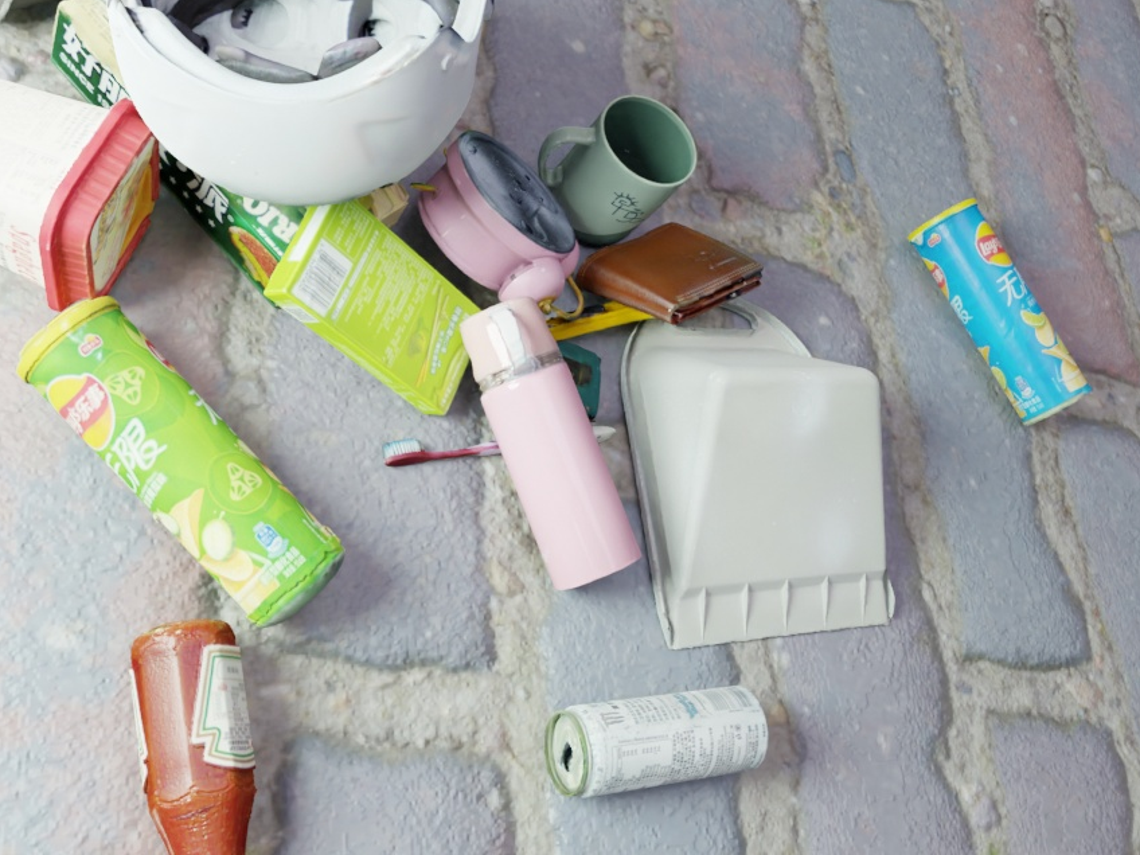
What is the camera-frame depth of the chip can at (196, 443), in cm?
74.4
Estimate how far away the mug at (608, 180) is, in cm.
97.0
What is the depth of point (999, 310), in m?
1.122
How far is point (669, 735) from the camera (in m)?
0.796
